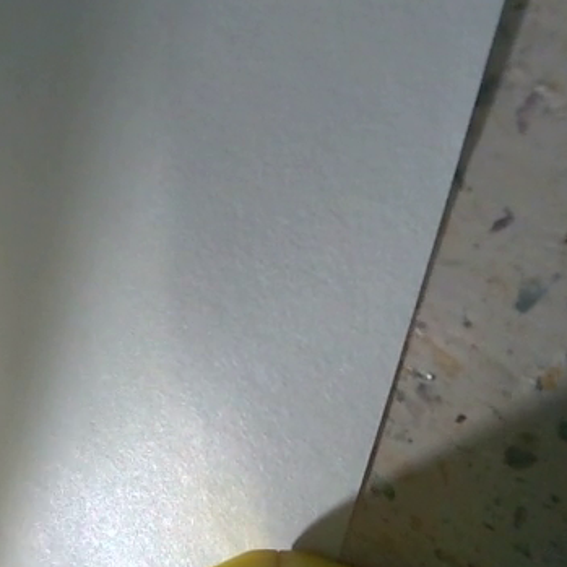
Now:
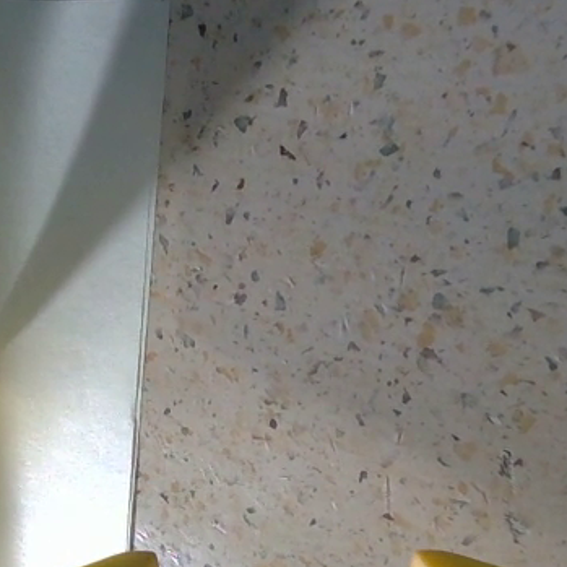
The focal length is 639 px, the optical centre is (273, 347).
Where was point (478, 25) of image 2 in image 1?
out of view
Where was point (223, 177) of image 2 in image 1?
[529, 209]
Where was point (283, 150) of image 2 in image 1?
out of view
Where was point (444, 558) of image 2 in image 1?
on the gripper
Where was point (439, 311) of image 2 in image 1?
out of view
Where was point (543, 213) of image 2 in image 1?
out of view
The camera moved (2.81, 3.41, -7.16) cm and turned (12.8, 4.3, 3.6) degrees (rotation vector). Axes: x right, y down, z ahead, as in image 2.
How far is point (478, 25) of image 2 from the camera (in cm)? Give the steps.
In image 1: out of view, so can't triangulate
Depth ~ 9.8 cm
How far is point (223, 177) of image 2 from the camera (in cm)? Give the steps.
In image 1: (529, 209)
Lens distortion: small
Corrected for the turn = (529, 209) rotated by (-12.8, -4.3, -3.6) degrees = (465, 342)
Shift in x = 465 - 223 = 242 px
Pixels from centre = 465 - 273 = 192 px
Depth = (focal length * move right - pixels from centre * move ahead) / shift = (639 * 2.81 - 192 * (-7.16)) / 242 = (1795.59 - (-1374.72)) / 242 = 3170.31 / 242 = 13.1 cm
